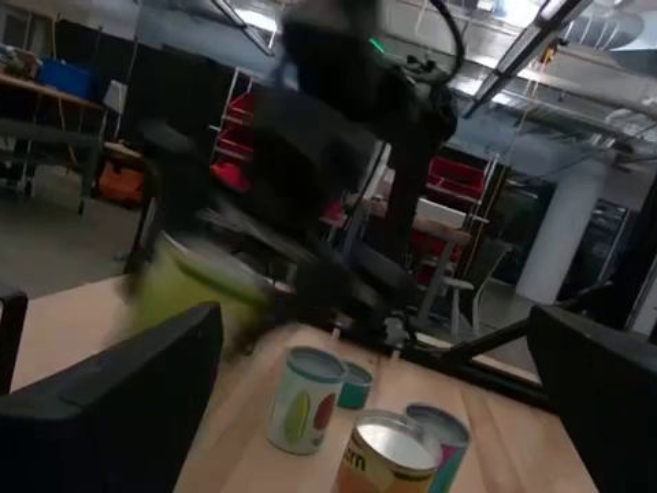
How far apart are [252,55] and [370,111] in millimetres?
4704

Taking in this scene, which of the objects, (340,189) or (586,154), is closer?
(340,189)

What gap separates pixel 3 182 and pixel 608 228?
5.634 meters

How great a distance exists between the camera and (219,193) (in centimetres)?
26.5

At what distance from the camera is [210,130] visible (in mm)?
3578

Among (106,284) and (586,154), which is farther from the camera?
(586,154)

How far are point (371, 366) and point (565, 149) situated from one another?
4.588 metres

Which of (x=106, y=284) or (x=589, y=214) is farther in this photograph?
(x=589, y=214)

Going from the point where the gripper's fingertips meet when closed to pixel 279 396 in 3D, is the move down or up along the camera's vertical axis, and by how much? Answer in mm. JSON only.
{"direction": "down", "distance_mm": 122}

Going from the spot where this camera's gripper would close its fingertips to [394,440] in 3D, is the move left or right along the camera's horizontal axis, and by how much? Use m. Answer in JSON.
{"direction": "right", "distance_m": 0.035}

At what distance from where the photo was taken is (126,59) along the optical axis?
3.813 metres

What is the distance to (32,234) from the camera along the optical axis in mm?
2995

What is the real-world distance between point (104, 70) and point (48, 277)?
85.00 inches

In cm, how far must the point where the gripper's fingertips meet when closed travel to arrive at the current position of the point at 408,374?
61.5

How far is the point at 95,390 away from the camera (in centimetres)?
6.2

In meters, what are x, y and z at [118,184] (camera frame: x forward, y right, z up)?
(4.041, -1.885, 0.560)

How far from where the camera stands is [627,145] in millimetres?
4347

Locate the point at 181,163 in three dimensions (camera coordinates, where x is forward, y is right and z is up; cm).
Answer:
(25.6, -8.4, 4.7)

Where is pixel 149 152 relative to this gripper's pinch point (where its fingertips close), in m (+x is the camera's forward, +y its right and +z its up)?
(0.152, -0.117, 0.074)

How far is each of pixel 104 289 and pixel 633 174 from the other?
5156mm

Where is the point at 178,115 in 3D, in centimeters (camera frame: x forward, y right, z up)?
(358.7, -119.5, 104.5)

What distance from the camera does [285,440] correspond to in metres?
0.414

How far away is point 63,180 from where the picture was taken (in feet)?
14.050

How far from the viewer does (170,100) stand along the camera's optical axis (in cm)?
358.3

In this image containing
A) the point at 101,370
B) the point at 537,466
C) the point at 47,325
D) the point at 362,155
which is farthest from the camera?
the point at 537,466

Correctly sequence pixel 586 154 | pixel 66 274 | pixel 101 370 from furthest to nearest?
pixel 586 154 > pixel 66 274 > pixel 101 370

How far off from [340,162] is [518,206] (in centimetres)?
472.0
